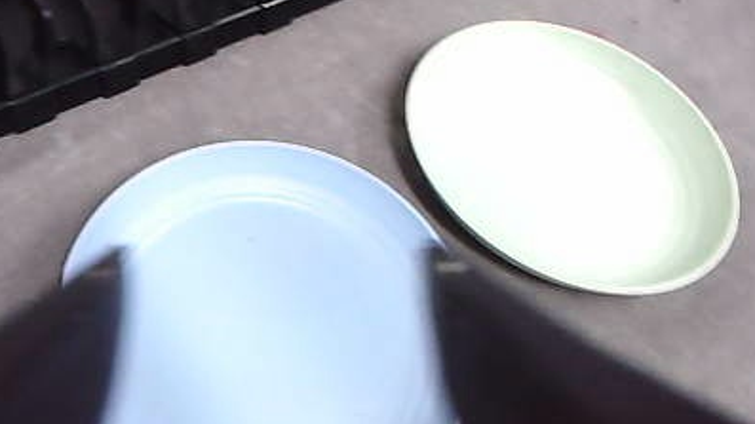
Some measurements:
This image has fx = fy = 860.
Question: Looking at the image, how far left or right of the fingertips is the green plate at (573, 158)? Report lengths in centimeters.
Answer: 18.2 centimeters right

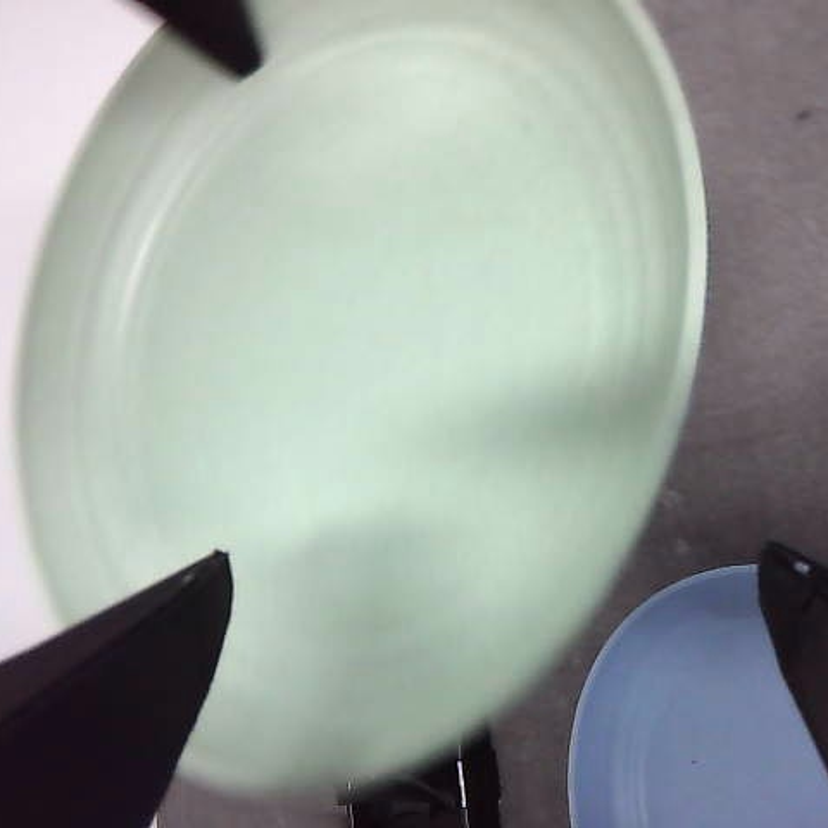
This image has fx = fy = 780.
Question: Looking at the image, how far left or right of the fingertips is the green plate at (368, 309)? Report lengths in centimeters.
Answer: 3.6 centimeters left

